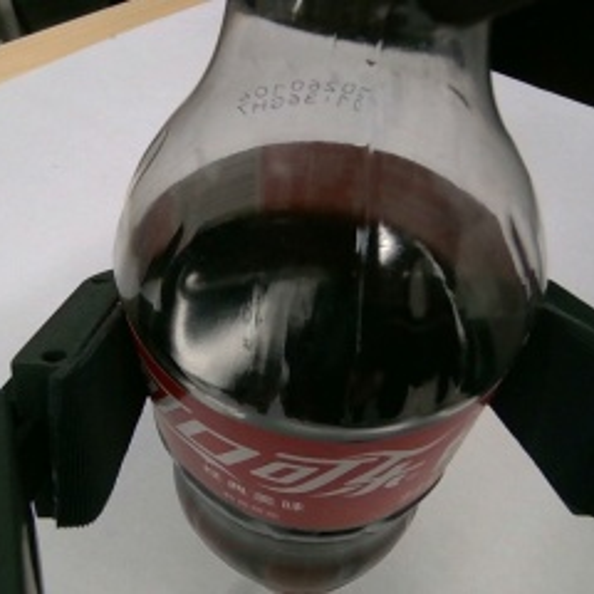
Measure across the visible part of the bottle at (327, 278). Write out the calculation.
True size: about 6.1 cm
Opposite edges: (137, 174), (502, 374)
Apparent size = sqrt((502 - 137)^2 + (374 - 174)^2) = 416 px
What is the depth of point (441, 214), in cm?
7.0
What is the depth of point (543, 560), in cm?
19.7
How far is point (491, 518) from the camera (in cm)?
20.7
